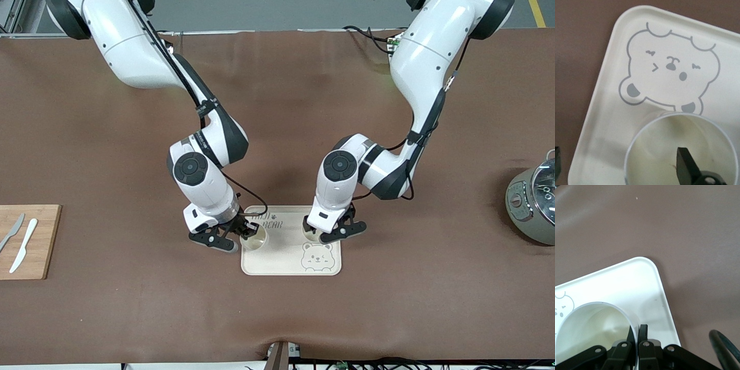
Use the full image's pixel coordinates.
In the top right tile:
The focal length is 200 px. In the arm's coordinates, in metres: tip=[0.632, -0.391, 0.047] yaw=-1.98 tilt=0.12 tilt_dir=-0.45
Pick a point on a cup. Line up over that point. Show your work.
Cup: at (670, 148)
Spot straight below the gripper: (621, 142)
Offset right in the picture ≈ 0.053 m
Offset up in the picture ≈ -0.007 m
Picture right, in the arm's axes = (cos(yaw), sin(yaw)) = (cos(-1.98), sin(-1.98)) = (-0.398, -0.917)
Picture up, in the arm's axes = (-sin(yaw), cos(yaw)) = (0.917, -0.398)
Move = offset right × picture right + offset up × picture up = 0.053 × (-0.398, -0.917) + (-0.007) × (0.917, -0.398) = (-0.028, -0.046) m
New position = tip + move = (0.632, -0.391) + (-0.028, -0.046) = (0.604, -0.437) m
Distance to move = √((-0.028)² + (-0.046)²) = 0.054 m
Lined up to begin with (within 0.02 m)? 0.054 ≥ 0.02, so no
